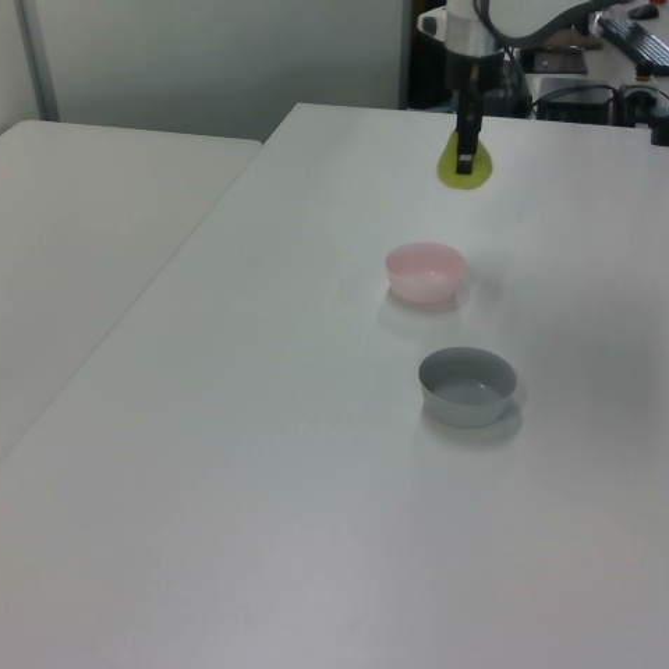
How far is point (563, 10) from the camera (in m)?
0.93
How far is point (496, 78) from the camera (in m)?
1.13
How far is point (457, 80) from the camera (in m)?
1.14
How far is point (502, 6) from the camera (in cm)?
94.8
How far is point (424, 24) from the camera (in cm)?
115.1
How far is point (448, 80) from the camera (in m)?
1.15
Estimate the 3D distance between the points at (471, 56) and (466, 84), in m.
0.04
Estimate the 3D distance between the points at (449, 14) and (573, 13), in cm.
20.0
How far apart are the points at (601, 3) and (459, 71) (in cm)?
24.0
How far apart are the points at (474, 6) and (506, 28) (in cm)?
11.8
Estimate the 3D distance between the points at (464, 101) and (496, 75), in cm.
5.1
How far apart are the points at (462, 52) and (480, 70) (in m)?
0.04
